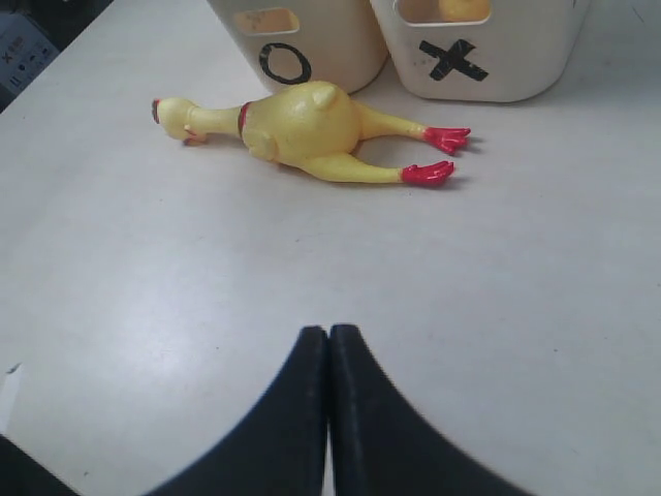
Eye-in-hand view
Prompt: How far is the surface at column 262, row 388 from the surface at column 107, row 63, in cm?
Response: 67.8

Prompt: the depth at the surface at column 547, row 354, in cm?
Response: 33.0

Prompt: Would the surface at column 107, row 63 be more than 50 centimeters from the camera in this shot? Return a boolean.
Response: True

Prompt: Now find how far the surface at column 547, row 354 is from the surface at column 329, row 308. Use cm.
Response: 16.2

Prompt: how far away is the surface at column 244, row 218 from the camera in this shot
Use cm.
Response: 50.7

